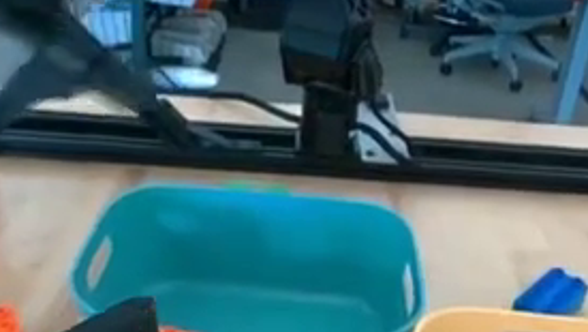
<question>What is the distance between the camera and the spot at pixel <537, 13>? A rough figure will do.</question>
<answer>348 cm.</answer>
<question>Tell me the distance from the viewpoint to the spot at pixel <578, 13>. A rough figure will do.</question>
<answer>260 cm.</answer>
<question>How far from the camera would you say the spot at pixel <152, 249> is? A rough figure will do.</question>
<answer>48 cm.</answer>
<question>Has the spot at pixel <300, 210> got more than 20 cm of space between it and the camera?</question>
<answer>Yes.</answer>
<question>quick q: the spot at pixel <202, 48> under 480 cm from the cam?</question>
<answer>Yes.</answer>
